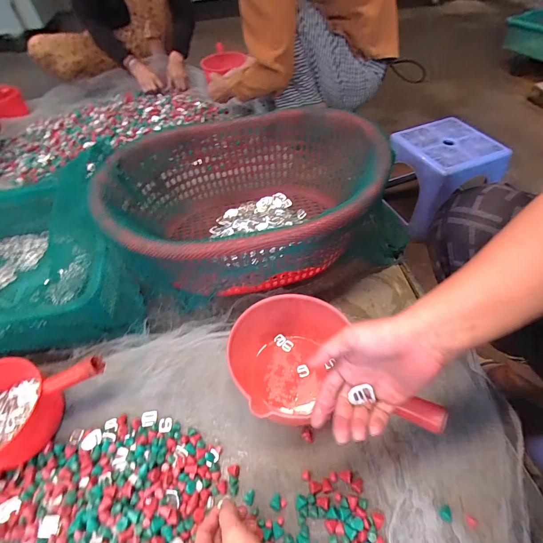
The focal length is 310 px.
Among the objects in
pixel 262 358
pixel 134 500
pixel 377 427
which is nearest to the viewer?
pixel 377 427

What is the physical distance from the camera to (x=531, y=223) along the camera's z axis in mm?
261

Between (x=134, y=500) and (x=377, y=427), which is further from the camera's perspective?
(x=134, y=500)

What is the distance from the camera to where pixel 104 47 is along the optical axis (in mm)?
1270

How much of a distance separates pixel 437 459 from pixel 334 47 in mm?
912

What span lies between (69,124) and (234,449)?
104.2 cm

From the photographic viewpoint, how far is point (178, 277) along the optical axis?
53.9cm

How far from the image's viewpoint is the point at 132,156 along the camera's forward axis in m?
0.633

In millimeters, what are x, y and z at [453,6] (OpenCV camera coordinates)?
(1197, -1741, 2018)

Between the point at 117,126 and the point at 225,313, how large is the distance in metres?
0.752

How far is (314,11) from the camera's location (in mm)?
731

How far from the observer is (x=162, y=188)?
714 millimetres

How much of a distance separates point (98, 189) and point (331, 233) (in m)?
0.397

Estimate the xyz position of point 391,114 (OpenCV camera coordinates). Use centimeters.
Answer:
(51.9, -67.9, 133.0)

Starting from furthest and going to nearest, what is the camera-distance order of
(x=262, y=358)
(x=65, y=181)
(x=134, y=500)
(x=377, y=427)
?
(x=65, y=181) → (x=262, y=358) → (x=134, y=500) → (x=377, y=427)

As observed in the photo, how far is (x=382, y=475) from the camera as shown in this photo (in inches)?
16.17

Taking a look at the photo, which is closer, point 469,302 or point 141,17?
point 469,302

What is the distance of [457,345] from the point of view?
259mm

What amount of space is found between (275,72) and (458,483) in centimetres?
86.8

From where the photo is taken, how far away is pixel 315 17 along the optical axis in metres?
0.739

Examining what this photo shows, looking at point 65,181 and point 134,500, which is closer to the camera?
point 134,500

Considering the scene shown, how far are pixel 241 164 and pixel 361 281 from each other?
0.411 m

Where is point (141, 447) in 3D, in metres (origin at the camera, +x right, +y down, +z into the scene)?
(-0.189, 0.256, 0.446)
